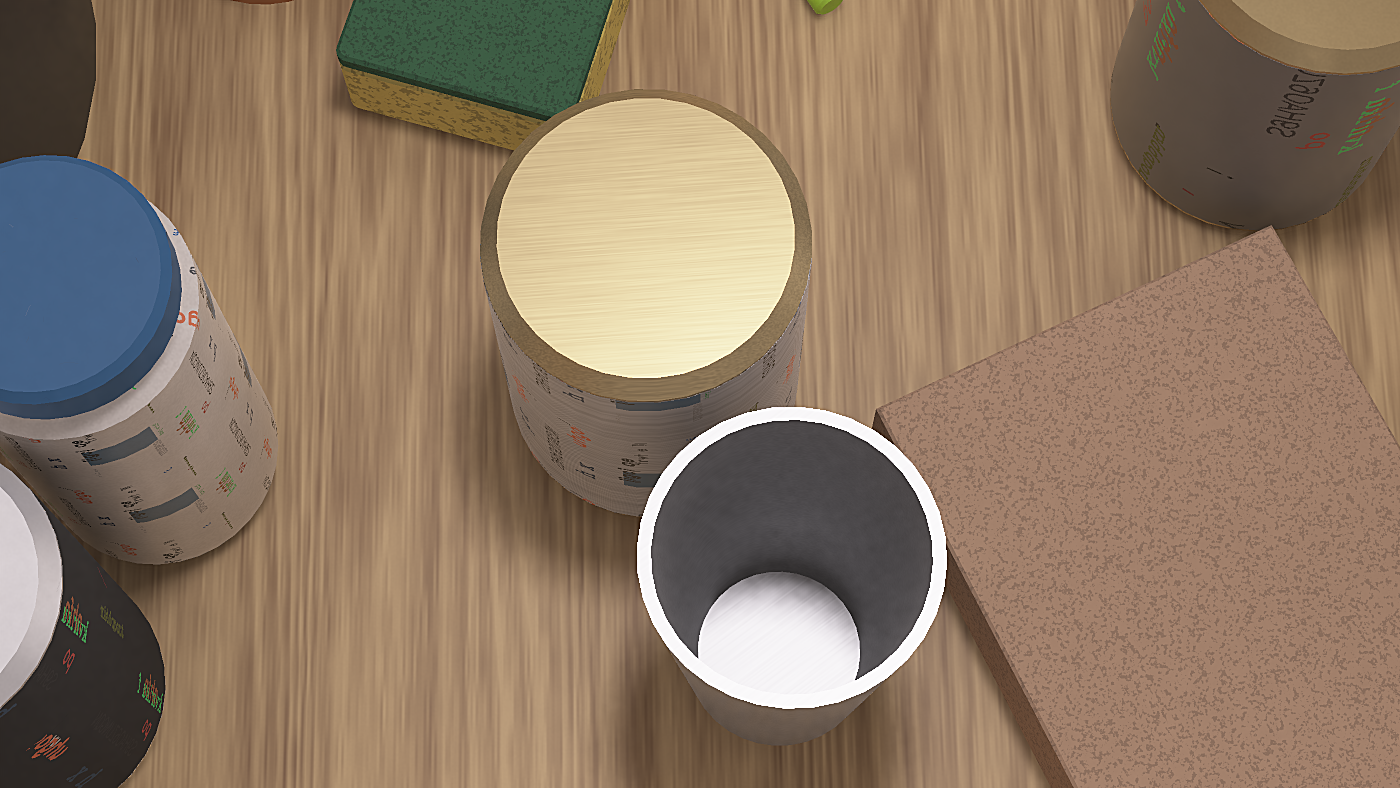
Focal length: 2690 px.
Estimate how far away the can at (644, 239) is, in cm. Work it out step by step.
Physical size ≈ 8.1 cm
Endpoints: (610, 93), (691, 441)
Size in pixels = √((691 - 610)² + (441 - 93)²) = 357 px
Distance = focal length · physical size / size in pixels = 2690 · 8.1 / 357 = 61.0 cm
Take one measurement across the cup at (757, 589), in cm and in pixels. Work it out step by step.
Physical size ≈ 6.7 cm
Endpoints: (677, 663), (903, 455)
Size in pixels = √((903 - 677)² + (663 - 455)²) = 307 px
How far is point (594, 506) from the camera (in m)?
0.69
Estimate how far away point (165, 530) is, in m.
0.65
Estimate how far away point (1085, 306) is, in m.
0.71
